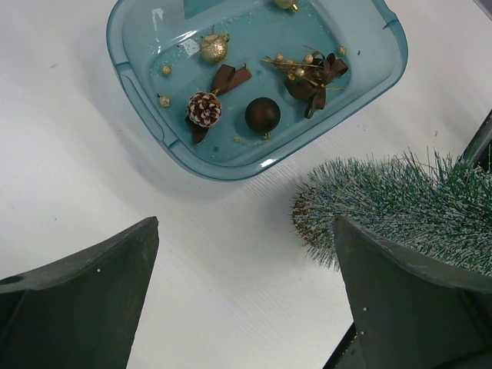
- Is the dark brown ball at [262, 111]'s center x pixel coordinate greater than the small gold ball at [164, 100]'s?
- Yes
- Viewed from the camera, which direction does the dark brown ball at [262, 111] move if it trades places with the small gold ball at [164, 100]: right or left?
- Left
